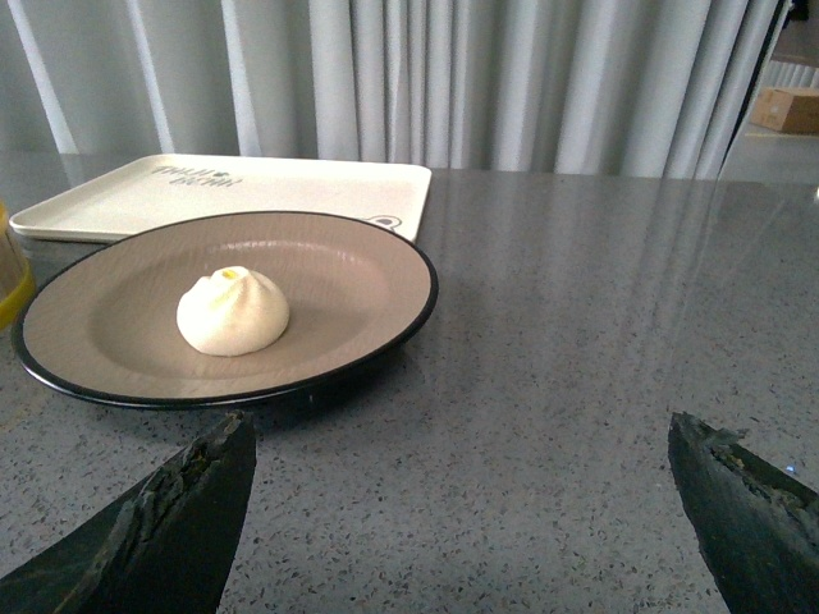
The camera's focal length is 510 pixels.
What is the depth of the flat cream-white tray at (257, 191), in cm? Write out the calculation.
Physical size: about 39.7 cm
Edge pixels: (50, 198), (426, 197)
Apparent size = sqrt((426 - 50)^2 + (198 - 197)^2) = 376 px
Depth = focal length * physical size / apparent size = 510 * 39.7 / 376 = 53.8 cm
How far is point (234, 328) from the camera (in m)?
0.260
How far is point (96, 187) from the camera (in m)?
0.585
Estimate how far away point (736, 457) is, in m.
0.083
